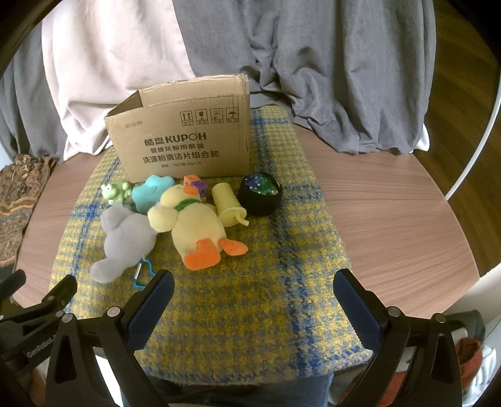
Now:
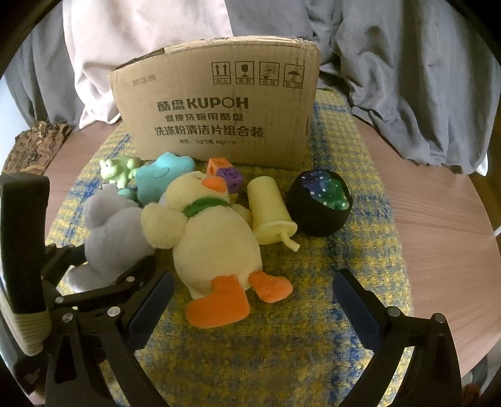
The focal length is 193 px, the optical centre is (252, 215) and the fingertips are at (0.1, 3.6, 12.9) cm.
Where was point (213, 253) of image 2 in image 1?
[195, 227]
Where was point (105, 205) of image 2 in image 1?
[118, 213]
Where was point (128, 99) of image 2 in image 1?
[121, 137]
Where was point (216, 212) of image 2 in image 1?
[194, 206]
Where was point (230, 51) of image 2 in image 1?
[191, 103]
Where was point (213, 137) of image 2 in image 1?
[185, 161]
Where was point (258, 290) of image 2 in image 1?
[224, 248]
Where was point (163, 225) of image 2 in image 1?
[164, 216]
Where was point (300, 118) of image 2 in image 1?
[241, 140]
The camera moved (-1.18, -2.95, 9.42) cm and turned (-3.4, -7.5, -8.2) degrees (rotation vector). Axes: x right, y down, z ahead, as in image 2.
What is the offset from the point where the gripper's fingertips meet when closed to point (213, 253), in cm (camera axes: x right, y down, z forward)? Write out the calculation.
Same point in image 1: (195, 227)
Lens distortion: small
With the camera's turn undone = (195, 227) rotated by (3.4, 7.5, 8.2) degrees = (221, 209)
Disparity in y = 209 - 253 = -44 px
Pixels from centre = 209 - 215 = -6 px
Depth = (focal length * move down - pixels from centre * move ahead) / disparity = (193 * (-2.95) - (-6) * 9.42) / (-44) = (-569.35 - (-56.52)) / (-44) = -512.83 / (-44) = 11.7 cm
Right of the camera = (x - centre x) * depth / focal length = (213 - 252) * 11.7 / 193 = -2.4 cm
Down from the camera = (y - centre y) * depth / focal length = (253 - 215) * 11.7 / 193 = 2.3 cm
Offset = (right, down, depth) - fingertips = (-2.4, 2.3, 11.7) - (0.1, 3.6, 12.9) = (-2.5, -1.3, -1.2) cm
Is that point where the fingertips would close? maybe
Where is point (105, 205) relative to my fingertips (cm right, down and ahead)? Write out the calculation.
Same point in image 1: (118, 213)
Lens distortion: noticeable, but triangulation still works here
With the camera's turn undone = (118, 213) rotated by (3.4, 7.5, 8.2) degrees = (154, 186)
Disparity in x = 154 - 105 = 49 px
Pixels from centre = 154 - 252 = -98 px
Depth = (focal length * move right - pixels from centre * move ahead) / disparity = (193 * (-1.18) - (-98) * 9.42) / 49 = (-227.74 - (-923.16)) / 49 = 695.42 / 49 = 14.2 cm
Right of the camera: about -13.8 cm
Down from the camera: about -0.9 cm
Offset = (right, down, depth) - fingertips = (-13.8, -0.9, 14.2) - (0.1, 3.6, 12.9) = (-13.9, -4.5, 1.3) cm
Is that point where the fingertips would close? no
